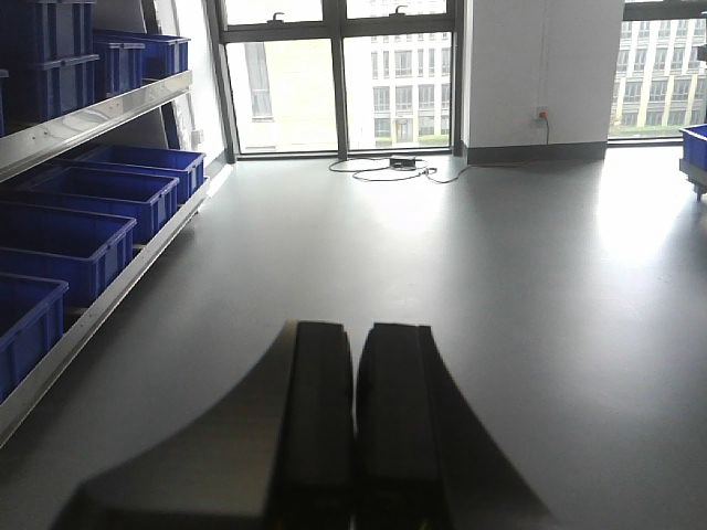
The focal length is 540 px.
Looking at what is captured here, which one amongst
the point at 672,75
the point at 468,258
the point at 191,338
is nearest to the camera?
the point at 191,338

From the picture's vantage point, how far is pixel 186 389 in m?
1.594

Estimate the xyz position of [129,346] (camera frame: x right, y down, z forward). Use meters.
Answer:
(-0.706, 0.350, 1.820)

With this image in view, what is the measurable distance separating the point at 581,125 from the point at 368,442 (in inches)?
146.39

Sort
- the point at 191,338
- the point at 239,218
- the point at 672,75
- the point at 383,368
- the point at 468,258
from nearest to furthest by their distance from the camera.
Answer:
the point at 383,368 < the point at 191,338 < the point at 468,258 < the point at 239,218 < the point at 672,75

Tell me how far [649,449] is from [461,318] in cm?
68.0

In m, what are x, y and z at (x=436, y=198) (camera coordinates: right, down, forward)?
(0.515, -0.233, 2.951)

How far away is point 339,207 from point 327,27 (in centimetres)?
139.4

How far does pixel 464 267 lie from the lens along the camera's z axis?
217.8cm

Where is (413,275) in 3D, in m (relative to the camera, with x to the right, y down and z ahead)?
(0.283, 0.136, 2.143)

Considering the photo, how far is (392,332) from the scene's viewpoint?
111 millimetres

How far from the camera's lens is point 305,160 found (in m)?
3.795

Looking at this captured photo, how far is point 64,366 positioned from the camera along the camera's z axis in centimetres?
158.1

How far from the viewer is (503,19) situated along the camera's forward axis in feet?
10.545

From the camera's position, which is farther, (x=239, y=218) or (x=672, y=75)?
(x=672, y=75)

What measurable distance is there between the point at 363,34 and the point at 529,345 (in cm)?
257.5

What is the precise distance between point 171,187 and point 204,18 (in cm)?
157.6

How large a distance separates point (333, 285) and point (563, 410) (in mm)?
954

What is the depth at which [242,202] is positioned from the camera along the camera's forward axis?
119.70 inches

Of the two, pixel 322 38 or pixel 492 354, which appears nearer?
pixel 492 354

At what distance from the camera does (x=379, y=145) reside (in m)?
3.841

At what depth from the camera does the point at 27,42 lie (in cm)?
152.1
